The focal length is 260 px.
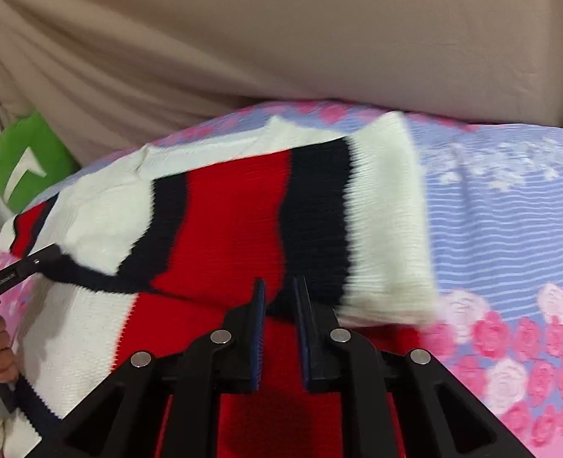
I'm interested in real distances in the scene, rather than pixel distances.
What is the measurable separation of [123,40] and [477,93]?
1.560 ft

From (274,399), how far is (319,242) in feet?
0.37

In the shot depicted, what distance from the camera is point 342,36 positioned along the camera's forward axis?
0.708 feet

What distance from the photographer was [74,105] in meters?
0.40

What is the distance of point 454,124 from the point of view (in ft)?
0.85

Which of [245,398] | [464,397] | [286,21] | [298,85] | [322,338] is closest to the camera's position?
[464,397]

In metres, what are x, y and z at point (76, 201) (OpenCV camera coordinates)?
(-0.360, -0.046, 0.350)

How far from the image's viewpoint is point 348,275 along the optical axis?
0.530ft

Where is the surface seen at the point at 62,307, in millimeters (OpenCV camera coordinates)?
(-288, 106, 240)

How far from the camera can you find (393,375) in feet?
0.22

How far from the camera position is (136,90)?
1.181 feet

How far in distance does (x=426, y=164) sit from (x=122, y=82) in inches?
18.96

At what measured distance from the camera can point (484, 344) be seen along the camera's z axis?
0.406ft

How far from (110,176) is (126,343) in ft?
0.94

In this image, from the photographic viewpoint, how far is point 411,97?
26.3 centimetres

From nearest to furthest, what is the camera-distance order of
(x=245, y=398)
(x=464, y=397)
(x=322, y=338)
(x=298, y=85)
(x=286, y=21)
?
(x=464, y=397), (x=322, y=338), (x=245, y=398), (x=286, y=21), (x=298, y=85)

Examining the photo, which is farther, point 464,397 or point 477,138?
point 477,138

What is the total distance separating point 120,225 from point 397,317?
312 mm

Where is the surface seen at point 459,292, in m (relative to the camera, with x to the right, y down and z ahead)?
(0.129, 0.046, 0.152)

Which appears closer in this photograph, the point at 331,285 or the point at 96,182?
the point at 331,285

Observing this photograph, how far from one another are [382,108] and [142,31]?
339 mm

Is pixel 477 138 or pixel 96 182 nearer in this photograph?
pixel 477 138

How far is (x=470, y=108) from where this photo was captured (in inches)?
9.54
